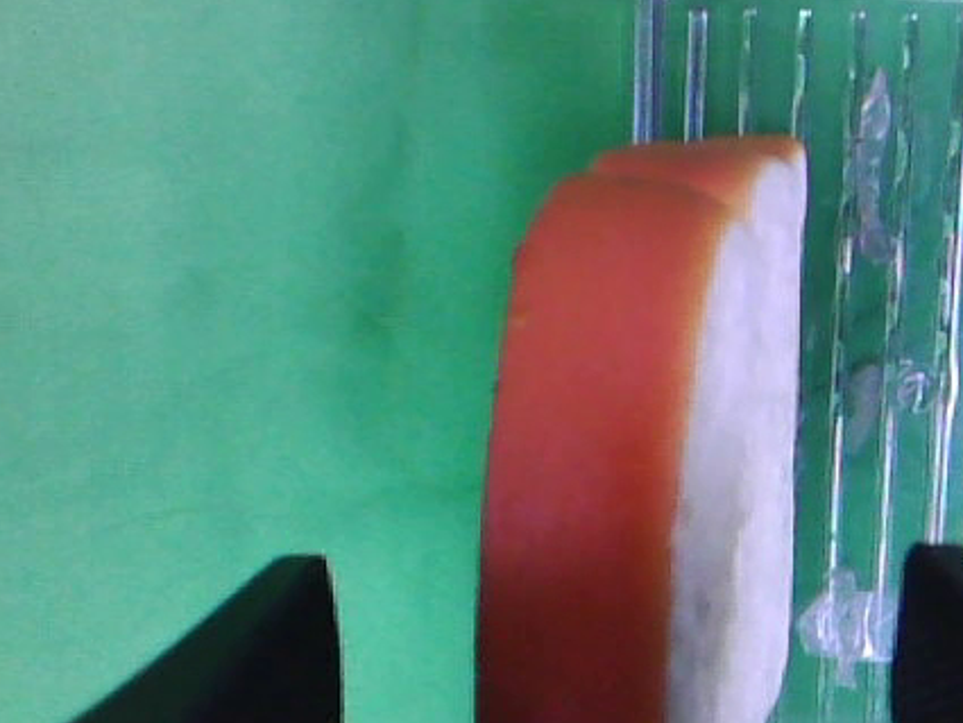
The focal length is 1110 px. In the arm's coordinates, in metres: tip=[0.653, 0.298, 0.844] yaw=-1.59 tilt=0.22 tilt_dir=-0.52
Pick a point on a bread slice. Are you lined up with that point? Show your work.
Bread slice: at (637, 520)
Spot straight below the gripper: (611, 629)
Offset right in the image ~ 0.000 m
Offset up in the image ~ 0.018 m
Image right, in the arm's axes = (cos(yaw), sin(yaw)) = (cos(-1.59), sin(-1.59)) = (-0.019, -1.000)
Image up, in the arm's axes = (-sin(yaw), cos(yaw)) = (1.000, -0.019)
Move = offset right * image right + offset up * image up = 0.000 * (-0.019, -1.000) + 0.018 * (1.000, -0.019) = (0.018, 0.000) m
Goal = tip + move = (0.653, 0.298) + (0.018, 0.000) = (0.671, 0.298) m
Distance to move = sqrt(0.018**2 + 0.000**2) = 0.018 m
Lined up (within 0.02 m)? 0.018 < 0.02, so yes
